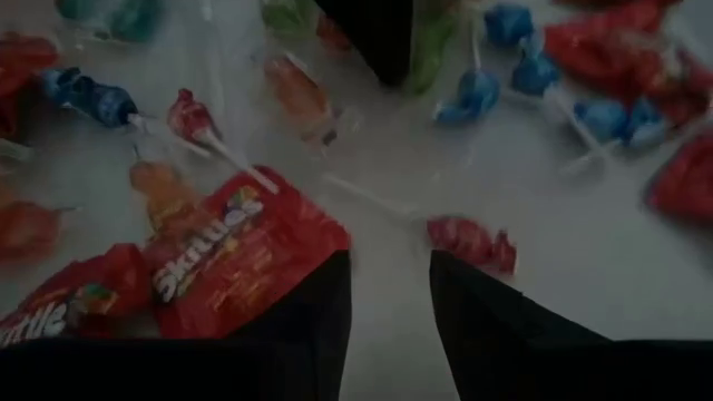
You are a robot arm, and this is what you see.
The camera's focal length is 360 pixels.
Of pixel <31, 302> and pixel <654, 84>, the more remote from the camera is pixel <654, 84>.
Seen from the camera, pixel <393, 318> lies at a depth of 15.3 cm.
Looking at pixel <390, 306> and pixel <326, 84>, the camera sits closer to pixel <390, 306>.
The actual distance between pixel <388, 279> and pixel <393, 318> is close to 1.7 cm.
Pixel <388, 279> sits 16.0 cm from the camera.
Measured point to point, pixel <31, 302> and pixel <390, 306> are 14.0 cm apart.
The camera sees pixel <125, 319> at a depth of 14.3 cm.
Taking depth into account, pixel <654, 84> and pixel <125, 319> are 26.4 cm apart.
